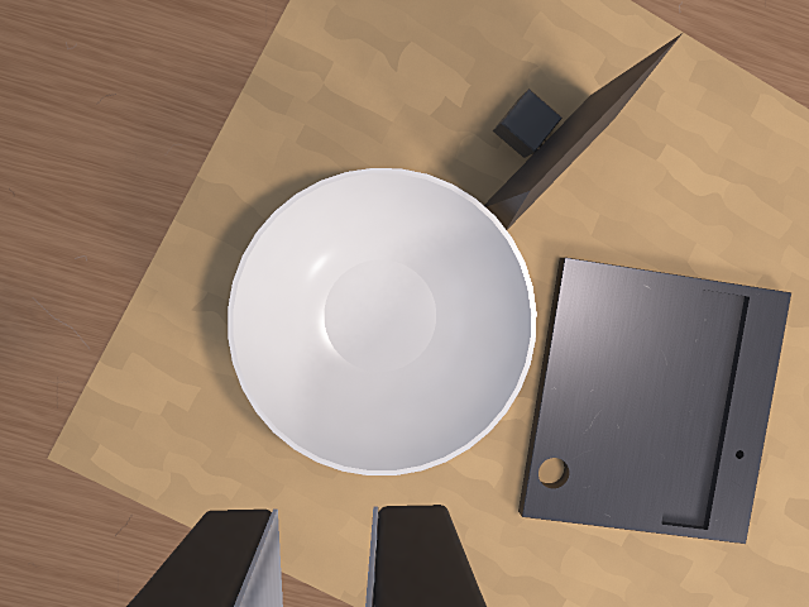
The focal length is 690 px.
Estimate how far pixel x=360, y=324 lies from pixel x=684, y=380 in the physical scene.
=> about 0.219 meters
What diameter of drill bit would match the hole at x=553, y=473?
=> about 0.021 meters
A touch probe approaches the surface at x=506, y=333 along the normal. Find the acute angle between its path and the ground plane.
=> about 29°
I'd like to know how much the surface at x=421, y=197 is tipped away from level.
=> about 62°
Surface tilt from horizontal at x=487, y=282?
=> about 53°
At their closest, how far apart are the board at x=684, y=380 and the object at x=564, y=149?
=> about 0.038 meters
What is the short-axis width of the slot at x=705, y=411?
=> about 0.033 meters
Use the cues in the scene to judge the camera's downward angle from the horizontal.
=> about 84°
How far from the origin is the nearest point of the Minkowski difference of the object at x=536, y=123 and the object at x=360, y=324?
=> about 0.059 meters
